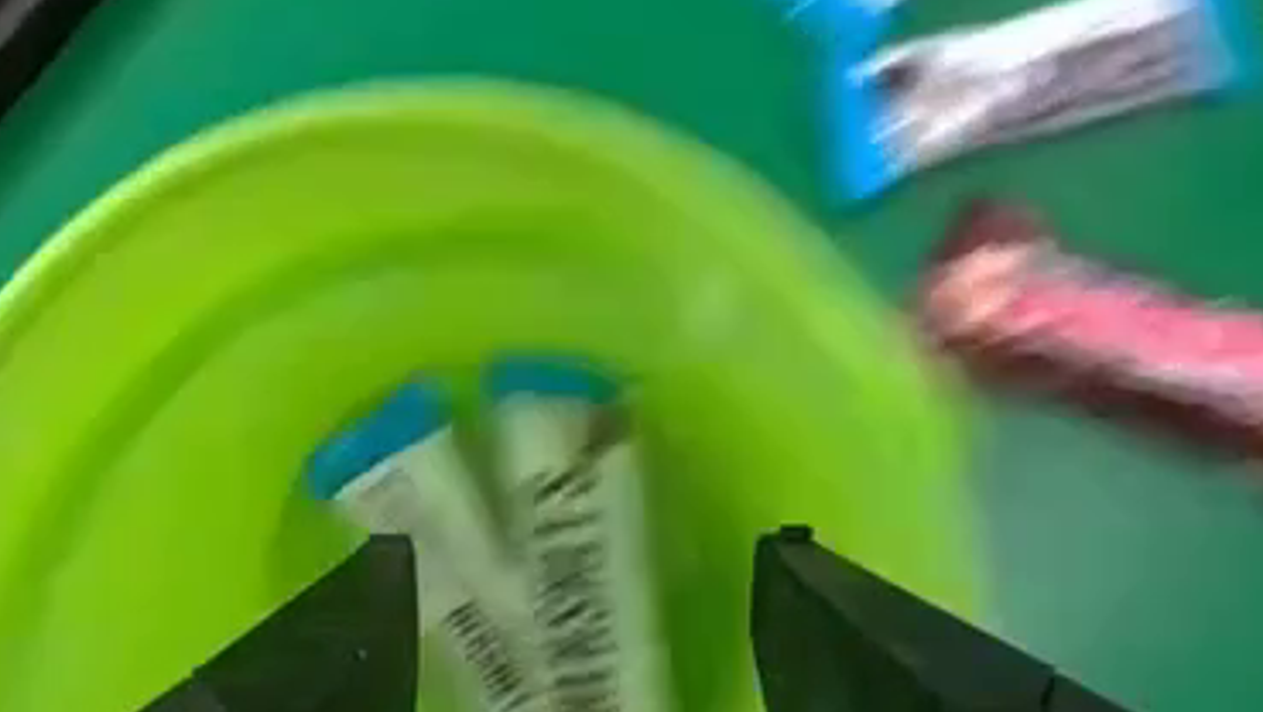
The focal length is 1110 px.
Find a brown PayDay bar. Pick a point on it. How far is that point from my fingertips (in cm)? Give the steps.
Where the fingertips would meet: at (592, 582), depth ≈ 11.0 cm
Brown PayDay bar: at (1182, 364), depth ≈ 22.0 cm
Forward = object depth - fingertip depth = 22.0 - 11.0 = 11.0 cm
Right of the fingertips ≈ 12.8 cm
Down from the fingertips ≈ -2.4 cm
Total distance = √(forward² + right² + down²) = √(11.0² + 12.8² + (-2.4)²) = 17.0 cm
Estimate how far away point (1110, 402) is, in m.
0.23
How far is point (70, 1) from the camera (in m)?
0.27
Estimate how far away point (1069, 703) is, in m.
0.07
